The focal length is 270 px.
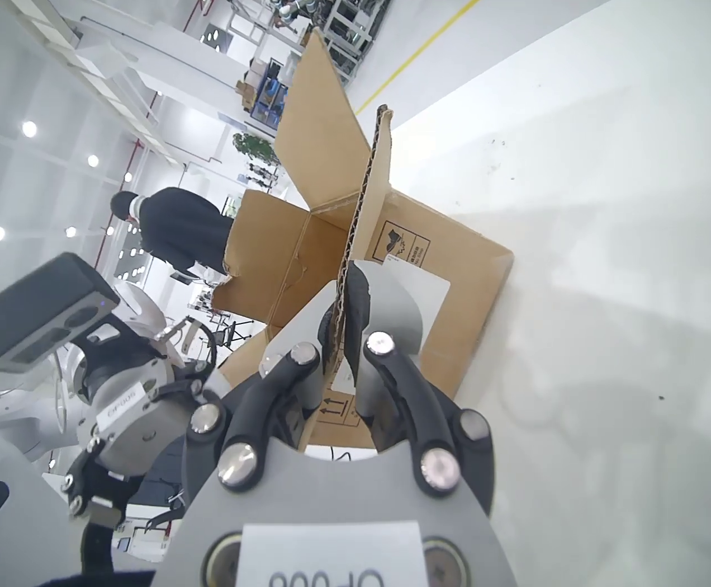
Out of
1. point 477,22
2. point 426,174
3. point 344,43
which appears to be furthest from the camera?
point 344,43

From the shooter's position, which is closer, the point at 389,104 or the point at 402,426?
the point at 402,426

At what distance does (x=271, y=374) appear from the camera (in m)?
0.08

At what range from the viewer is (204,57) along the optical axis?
485.8 centimetres

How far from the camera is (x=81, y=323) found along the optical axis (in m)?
0.14

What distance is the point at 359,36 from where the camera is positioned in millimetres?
3587

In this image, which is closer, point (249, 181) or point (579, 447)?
point (579, 447)

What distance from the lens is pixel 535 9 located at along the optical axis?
1.15m

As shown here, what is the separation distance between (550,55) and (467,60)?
175.7 cm

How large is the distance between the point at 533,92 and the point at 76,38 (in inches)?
308.26

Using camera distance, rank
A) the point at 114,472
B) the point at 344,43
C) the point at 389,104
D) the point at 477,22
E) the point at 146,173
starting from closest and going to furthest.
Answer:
the point at 114,472 < the point at 477,22 < the point at 389,104 < the point at 344,43 < the point at 146,173

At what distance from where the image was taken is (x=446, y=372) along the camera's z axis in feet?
0.82

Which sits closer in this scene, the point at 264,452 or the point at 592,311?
the point at 264,452

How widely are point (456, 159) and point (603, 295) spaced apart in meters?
0.29

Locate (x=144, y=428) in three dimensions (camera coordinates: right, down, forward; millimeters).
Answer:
(-138, 89, 166)

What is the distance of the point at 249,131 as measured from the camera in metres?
5.79

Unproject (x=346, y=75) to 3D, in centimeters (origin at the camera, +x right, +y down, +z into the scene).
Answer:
(-15.1, -353.5, 410.4)

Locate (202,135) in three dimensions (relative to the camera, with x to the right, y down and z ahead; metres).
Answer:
(-3.976, -4.066, 6.471)

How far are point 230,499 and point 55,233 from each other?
8264 mm

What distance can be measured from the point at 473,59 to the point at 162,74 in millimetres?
6290

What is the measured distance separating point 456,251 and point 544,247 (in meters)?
0.10

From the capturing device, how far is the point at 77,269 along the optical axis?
12.9cm

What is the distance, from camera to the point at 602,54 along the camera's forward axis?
9.25 inches
